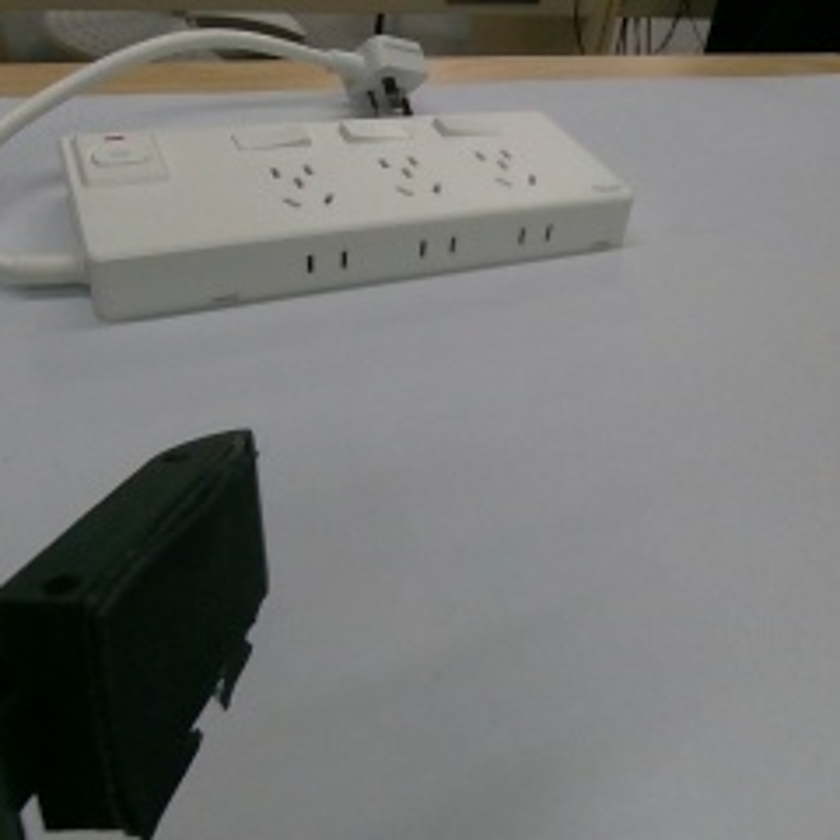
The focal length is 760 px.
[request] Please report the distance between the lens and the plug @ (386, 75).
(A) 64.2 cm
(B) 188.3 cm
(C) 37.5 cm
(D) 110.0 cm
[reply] C
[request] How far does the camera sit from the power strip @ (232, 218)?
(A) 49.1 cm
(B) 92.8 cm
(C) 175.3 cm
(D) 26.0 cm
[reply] D
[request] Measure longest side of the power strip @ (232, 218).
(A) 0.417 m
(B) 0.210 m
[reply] B
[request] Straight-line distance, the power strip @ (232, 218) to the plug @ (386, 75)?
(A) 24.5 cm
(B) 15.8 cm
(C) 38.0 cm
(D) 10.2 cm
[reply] B
